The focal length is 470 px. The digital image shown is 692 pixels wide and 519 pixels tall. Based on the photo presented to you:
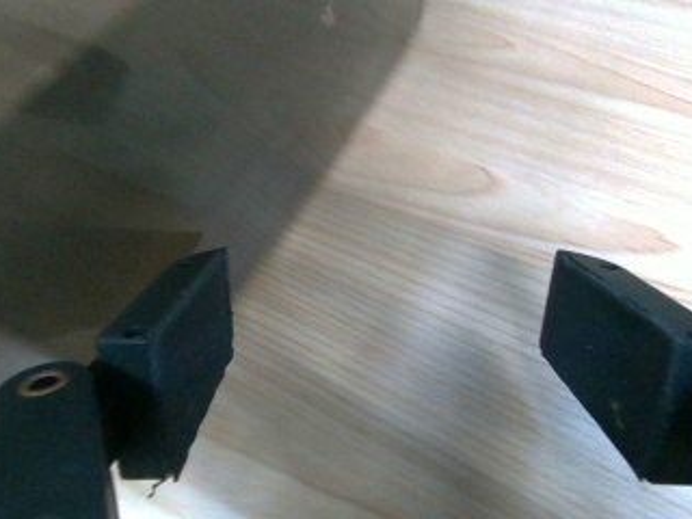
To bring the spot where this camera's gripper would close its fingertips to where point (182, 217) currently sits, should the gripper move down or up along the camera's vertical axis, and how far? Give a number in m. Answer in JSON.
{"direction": "up", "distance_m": 0.018}

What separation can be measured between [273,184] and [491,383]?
0.280 ft

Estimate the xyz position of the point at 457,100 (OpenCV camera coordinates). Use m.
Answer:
(0.039, -0.055, 0.163)

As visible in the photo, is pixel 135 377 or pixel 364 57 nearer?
pixel 135 377

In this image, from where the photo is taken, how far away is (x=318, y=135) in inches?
6.30

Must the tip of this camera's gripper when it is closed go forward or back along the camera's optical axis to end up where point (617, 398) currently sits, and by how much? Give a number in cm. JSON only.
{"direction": "back", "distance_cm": 3.6}

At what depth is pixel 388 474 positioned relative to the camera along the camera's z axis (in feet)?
0.353

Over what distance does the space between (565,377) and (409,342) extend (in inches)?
1.47

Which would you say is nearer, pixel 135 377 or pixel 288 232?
pixel 135 377

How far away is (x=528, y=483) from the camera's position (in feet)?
0.342

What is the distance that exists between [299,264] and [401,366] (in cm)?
4.1

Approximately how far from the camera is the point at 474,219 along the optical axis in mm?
139

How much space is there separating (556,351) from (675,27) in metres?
0.144

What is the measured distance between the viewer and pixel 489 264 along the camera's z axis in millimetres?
131

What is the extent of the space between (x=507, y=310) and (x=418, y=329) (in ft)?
0.079

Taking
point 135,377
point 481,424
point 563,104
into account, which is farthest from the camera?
point 563,104

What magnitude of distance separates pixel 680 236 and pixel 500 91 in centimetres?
7.3

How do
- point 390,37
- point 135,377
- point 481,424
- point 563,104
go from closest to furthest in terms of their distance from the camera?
point 135,377
point 481,424
point 563,104
point 390,37

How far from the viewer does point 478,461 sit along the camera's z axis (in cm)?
10.7

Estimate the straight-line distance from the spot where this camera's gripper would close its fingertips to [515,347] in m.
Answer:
0.039

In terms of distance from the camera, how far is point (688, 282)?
4.88 inches

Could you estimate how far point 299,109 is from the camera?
163 millimetres

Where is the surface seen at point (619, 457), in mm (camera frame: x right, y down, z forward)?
(61, 44, 105)

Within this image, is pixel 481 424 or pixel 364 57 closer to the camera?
pixel 481 424

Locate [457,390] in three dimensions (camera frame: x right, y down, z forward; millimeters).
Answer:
(27, 32, 115)

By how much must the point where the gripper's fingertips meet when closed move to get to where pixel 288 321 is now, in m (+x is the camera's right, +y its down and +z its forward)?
(-0.023, 0.010, 0.015)

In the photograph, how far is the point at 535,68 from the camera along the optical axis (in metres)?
0.168
